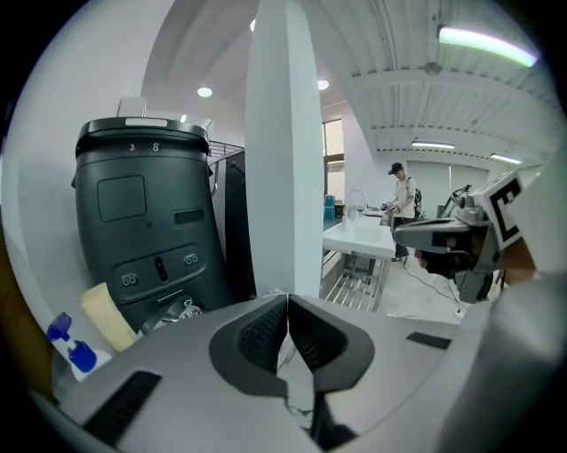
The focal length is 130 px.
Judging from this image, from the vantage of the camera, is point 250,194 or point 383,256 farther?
point 383,256

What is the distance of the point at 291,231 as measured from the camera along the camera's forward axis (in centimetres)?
40.2

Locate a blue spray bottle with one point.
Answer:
(83, 357)

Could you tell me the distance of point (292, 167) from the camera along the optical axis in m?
0.356

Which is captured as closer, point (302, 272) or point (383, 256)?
point (302, 272)

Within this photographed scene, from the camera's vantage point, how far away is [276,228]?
17.38 inches

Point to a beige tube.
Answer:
(106, 314)

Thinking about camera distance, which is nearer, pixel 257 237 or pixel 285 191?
pixel 285 191

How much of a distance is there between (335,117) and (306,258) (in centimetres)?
607.0

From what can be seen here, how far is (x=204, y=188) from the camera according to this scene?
502 millimetres

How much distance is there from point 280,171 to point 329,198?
4.503 metres

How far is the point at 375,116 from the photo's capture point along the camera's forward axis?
2052 mm

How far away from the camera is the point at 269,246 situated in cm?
48.1

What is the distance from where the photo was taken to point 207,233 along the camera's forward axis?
0.515m

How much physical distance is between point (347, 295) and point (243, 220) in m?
1.316

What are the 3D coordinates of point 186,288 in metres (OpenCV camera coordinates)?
(-0.373, 0.236, 0.422)

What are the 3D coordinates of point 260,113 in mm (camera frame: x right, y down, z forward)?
(-82, -405, 394)

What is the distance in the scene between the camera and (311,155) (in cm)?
41.9

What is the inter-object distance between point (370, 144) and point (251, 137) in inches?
166.02
